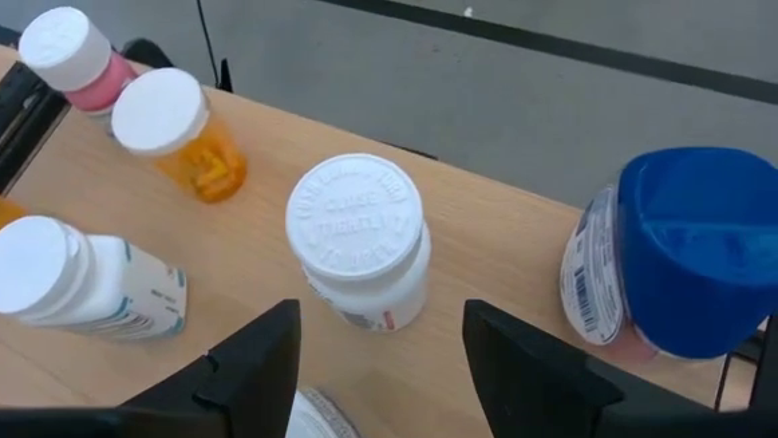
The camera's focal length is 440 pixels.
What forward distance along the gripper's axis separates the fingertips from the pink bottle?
about 13.7 cm
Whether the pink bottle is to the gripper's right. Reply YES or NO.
NO
